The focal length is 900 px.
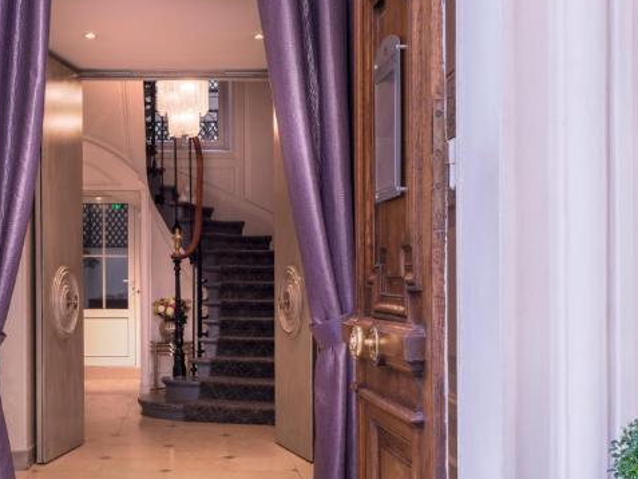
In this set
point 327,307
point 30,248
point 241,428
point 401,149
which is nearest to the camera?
point 401,149

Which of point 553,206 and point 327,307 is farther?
point 327,307

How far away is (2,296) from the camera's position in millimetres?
3681

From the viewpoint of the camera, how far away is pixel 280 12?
3845 mm

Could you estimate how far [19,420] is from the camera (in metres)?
5.70

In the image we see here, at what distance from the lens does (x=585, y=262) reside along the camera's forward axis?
5.95 feet

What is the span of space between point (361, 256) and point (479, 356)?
112 cm

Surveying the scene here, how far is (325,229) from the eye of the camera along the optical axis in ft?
12.4

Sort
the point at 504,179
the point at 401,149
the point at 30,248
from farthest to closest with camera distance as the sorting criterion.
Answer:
the point at 30,248 > the point at 401,149 > the point at 504,179

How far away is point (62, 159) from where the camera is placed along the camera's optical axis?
6199 millimetres

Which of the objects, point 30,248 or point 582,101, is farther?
point 30,248

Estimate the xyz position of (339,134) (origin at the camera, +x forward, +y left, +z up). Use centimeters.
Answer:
(379, -8, 44)

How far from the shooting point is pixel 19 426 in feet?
18.7

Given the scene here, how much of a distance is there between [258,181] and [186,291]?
181 centimetres

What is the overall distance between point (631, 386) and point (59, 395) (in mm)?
4907

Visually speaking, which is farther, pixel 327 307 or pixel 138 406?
pixel 138 406

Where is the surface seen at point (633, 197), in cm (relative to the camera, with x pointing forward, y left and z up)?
(185, -62, 8)

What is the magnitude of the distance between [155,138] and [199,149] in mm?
1101

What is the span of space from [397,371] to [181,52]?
16.3 feet

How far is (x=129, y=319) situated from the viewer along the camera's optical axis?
1146 cm

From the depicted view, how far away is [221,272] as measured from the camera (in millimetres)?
9652

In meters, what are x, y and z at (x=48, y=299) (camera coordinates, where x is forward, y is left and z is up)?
(5.84, 1.78, -0.39)

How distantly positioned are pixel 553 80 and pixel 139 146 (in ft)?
28.9
